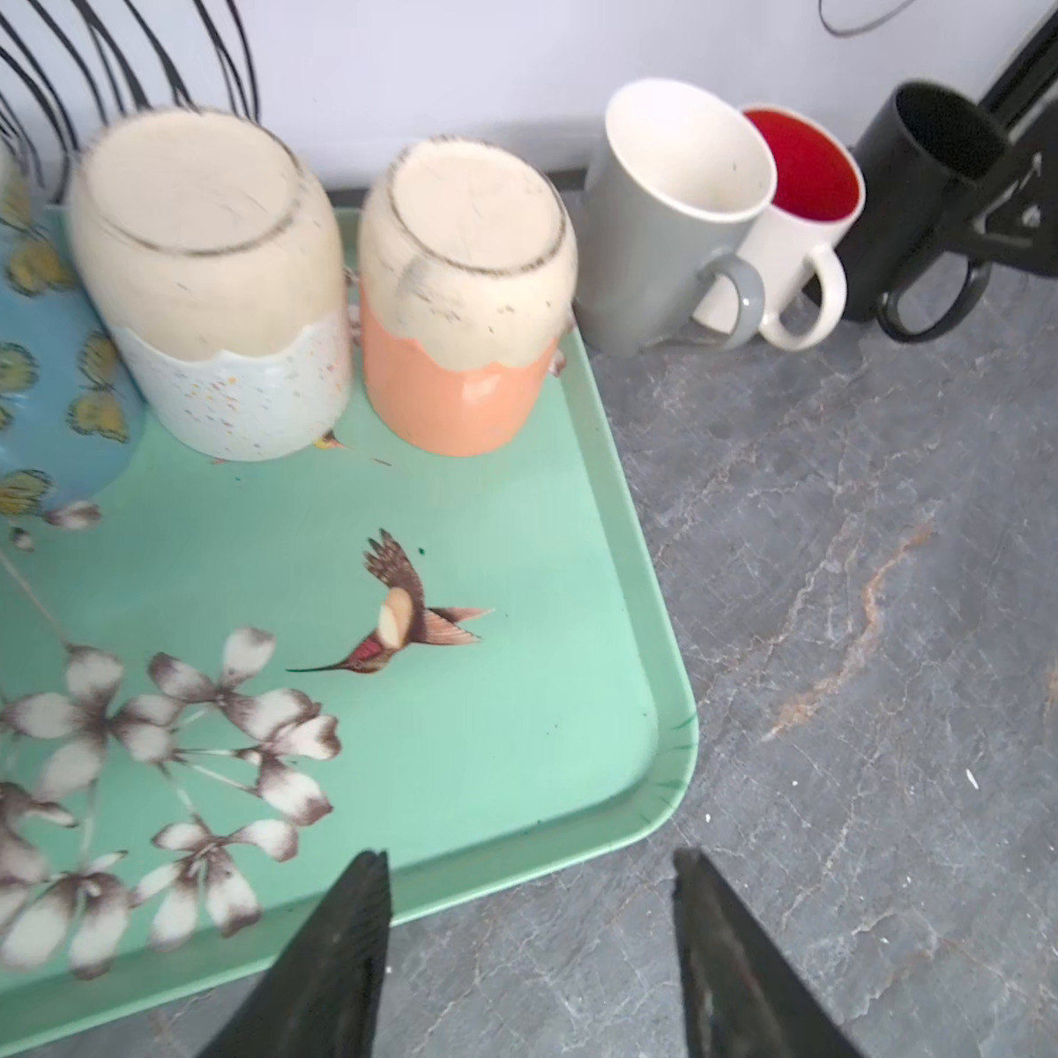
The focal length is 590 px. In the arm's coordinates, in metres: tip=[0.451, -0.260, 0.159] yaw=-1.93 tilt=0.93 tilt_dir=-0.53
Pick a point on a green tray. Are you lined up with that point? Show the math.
Green tray: at (517, 743)
Spot straight below the gripper: (447, 852)
Offset right in the picture ≈ 0.026 m
Offset up in the picture ≈ 0.038 m
Picture right, in the arm's axes = (cos(yaw), sin(yaw)) = (cos(-1.93), sin(-1.93)) = (-0.352, -0.936)
Picture up, in the arm's axes = (-sin(yaw), cos(yaw)) = (0.936, -0.352)
Move = offset right × picture right + offset up × picture up = 0.026 × (-0.352, -0.936) + 0.038 × (0.936, -0.352) = (0.026, -0.038) m
New position = tip + move = (0.451, -0.260) + (0.026, -0.038) = (0.477, -0.298) m
Length of the move = √(0.026² + (-0.038)²) = 0.046 m
Lined up (within 0.02 m)? 0.046 ≥ 0.02, so no
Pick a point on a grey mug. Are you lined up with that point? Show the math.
Grey mug: at (682, 163)
Spot straight below the gripper: (447, 852)
Offset right in the picture ≈ 0.091 m
Offset up in the picture ≈ 0.282 m
Picture right, in the arm's axes = (cos(yaw), sin(yaw)) = (cos(-1.93), sin(-1.93)) = (-0.352, -0.936)
Picture up, in the arm's axes = (-sin(yaw), cos(yaw)) = (0.936, -0.352)
Move = offset right × picture right + offset up × picture up = 0.091 × (-0.352, -0.936) + 0.282 × (0.936, -0.352) = (0.232, -0.184) m
New position = tip + move = (0.451, -0.260) + (0.232, -0.184) = (0.683, -0.444) m
Length of the move = √(0.232² + (-0.184)²) = 0.296 m
Lined up (within 0.02 m)? 0.296 ≥ 0.02, so no
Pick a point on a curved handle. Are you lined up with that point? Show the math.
Curved handle: at (823, 258)
Spot straight below the gripper: (447, 852)
Offset right in the picture ≈ 0.171 m
Offset up in the picture ≈ 0.255 m
Picture right, in the arm's axes = (cos(yaw), sin(yaw)) = (cos(-1.93), sin(-1.93)) = (-0.352, -0.936)
Picture up, in the arm's axes = (-sin(yaw), cos(yaw)) = (0.936, -0.352)
Move = offset right × picture right + offset up × picture up = 0.171 × (-0.352, -0.936) + 0.255 × (0.936, -0.352) = (0.178, -0.250) m
New position = tip + move = (0.451, -0.260) + (0.178, -0.250) = (0.629, -0.510) m
Length of the move = √(0.178² + (-0.250)²) = 0.307 m
Lined up (within 0.02 m)? 0.307 ≥ 0.02, so no
